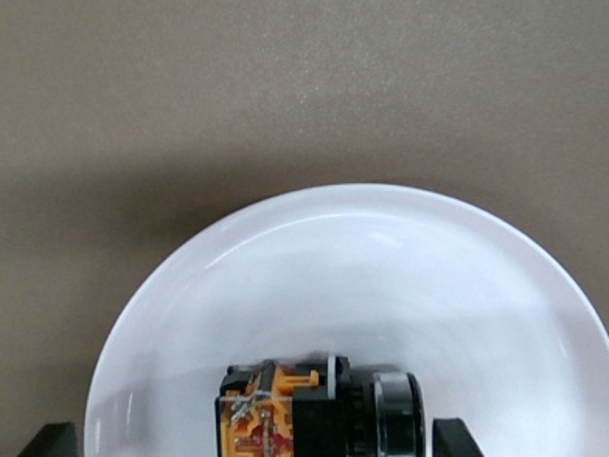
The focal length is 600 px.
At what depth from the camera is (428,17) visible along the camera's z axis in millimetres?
200

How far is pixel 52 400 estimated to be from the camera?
0.719 feet

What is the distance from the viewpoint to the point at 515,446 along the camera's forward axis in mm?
224

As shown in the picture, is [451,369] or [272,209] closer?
[272,209]

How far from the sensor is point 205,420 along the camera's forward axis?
8.58 inches

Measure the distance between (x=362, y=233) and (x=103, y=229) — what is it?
9.0 cm

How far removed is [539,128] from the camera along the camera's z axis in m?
0.208

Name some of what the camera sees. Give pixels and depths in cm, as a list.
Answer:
- small black cylindrical orange switch (320,425): 19.3 cm

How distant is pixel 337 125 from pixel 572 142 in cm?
8.2

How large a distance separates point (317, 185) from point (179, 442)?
0.345ft

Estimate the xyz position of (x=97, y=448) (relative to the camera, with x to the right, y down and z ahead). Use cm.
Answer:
(-7.2, 7.6, 20.7)

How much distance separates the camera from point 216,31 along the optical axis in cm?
19.9

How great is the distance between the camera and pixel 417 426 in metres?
0.192

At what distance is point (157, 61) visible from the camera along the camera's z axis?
20.0 centimetres

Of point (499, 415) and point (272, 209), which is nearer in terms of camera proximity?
point (272, 209)

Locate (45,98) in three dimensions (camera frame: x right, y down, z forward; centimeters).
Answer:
(-8.8, -4.4, 20.0)

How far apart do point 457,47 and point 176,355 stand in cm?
14.4
